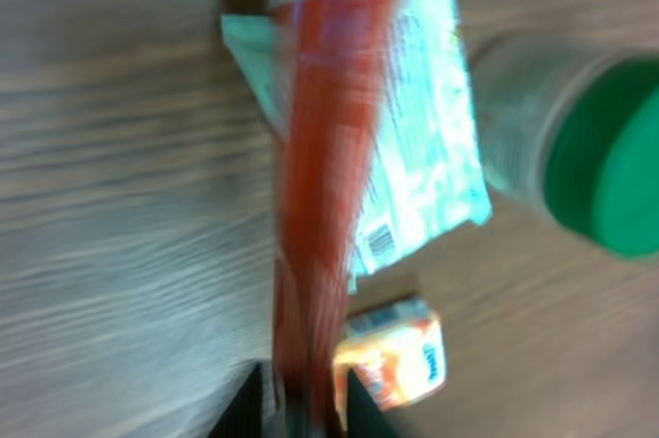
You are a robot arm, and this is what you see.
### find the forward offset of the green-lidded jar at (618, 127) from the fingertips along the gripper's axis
~5.8 centimetres

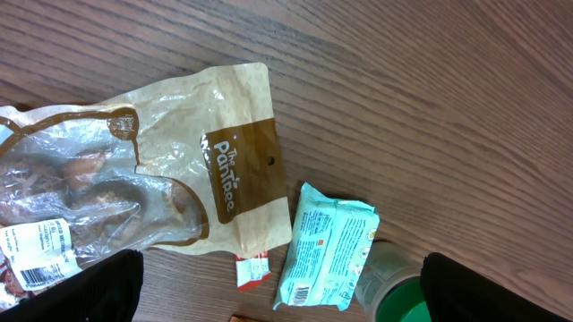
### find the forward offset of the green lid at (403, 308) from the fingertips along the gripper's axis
~8.2 centimetres

